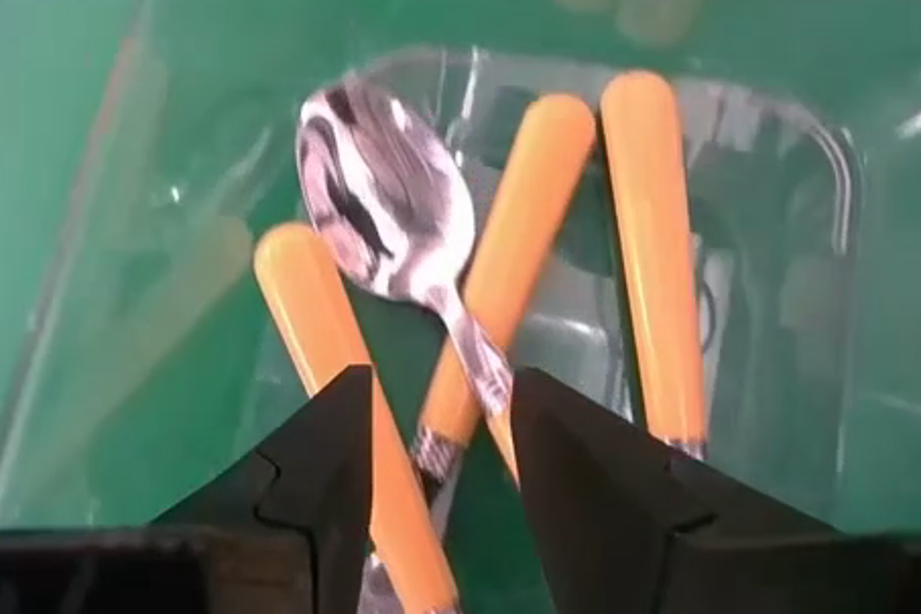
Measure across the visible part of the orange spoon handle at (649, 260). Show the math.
Real span ≈ 1.6 cm
Endpoints: (625, 264), (691, 255)
Span in pixels = √((691 - 625)² + (264 - 255)²) = 67 px
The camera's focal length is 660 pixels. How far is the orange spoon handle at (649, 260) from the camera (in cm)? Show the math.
Distance from the camera = focal length × real span / span in pixels = 660 × 1.6 / 67 = 15.8 cm
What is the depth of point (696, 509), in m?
0.061
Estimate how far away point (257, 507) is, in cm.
6.1
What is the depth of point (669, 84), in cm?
18.4
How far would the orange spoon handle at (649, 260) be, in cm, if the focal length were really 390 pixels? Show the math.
Distance from the camera = focal length × real span / span in pixels = 390 × 1.6 / 67 = 9.3 cm
